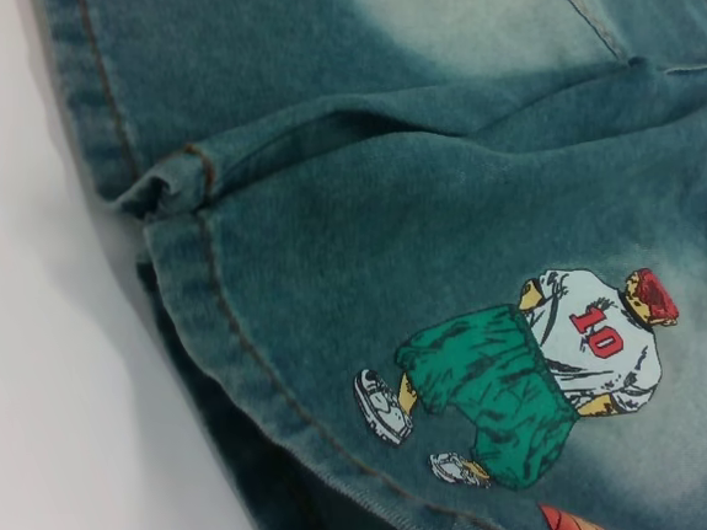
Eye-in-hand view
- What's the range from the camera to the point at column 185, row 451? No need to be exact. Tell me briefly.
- About 8 inches from the camera.
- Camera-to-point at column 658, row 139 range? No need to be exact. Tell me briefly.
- 13 inches or so.
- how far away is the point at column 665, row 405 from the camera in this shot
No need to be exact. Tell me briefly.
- Close to 12 inches.
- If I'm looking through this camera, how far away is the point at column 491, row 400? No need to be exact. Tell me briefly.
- It's about 10 inches away.
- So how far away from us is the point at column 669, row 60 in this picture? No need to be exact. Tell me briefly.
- Roughly 16 inches.
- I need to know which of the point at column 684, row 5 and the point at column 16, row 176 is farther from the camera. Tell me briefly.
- It would be the point at column 684, row 5.
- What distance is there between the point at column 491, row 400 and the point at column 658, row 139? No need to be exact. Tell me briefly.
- It comes to 6 inches.
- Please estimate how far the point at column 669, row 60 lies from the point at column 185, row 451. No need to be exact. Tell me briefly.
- Straight line: 13 inches.
